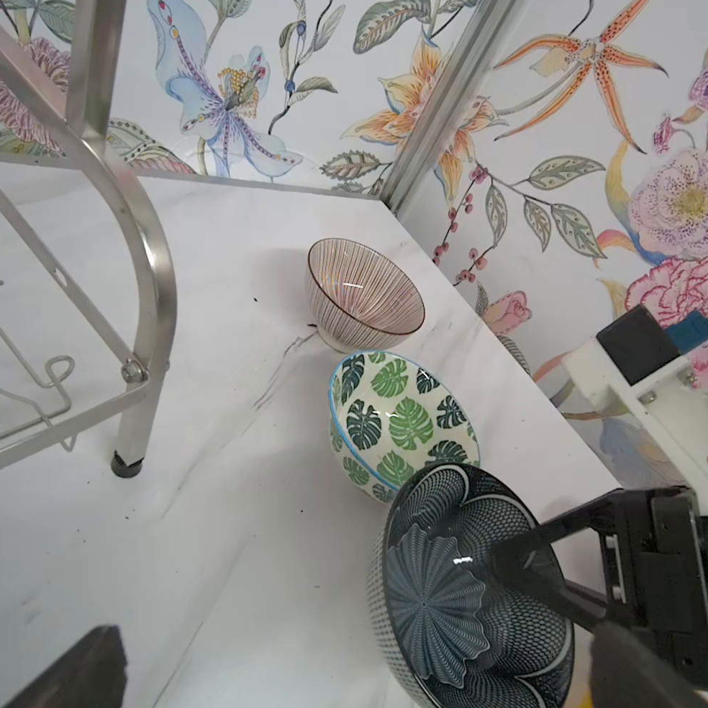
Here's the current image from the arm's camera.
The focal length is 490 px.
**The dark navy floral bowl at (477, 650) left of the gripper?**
no

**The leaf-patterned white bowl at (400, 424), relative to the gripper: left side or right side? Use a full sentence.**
In the photo, the leaf-patterned white bowl at (400, 424) is found to the right of the gripper.

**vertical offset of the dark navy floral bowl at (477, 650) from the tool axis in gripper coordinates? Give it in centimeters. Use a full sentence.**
For the arm to point straight at the dark navy floral bowl at (477, 650), its up/down shift in the tool frame is 14.3 cm down.

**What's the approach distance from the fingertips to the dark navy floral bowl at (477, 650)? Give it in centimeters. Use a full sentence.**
The dark navy floral bowl at (477, 650) lies ahead of the gripper tips, along the gripper axis, by 10.6 cm.

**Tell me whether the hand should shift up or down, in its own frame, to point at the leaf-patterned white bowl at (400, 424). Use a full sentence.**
In the end effector's frame, pointing straight at the leaf-patterned white bowl at (400, 424) requires the gripper to move down.

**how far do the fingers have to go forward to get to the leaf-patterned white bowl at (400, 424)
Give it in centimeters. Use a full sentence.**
The approach depth from the fingertips to the leaf-patterned white bowl at (400, 424) is about 27.8 cm.

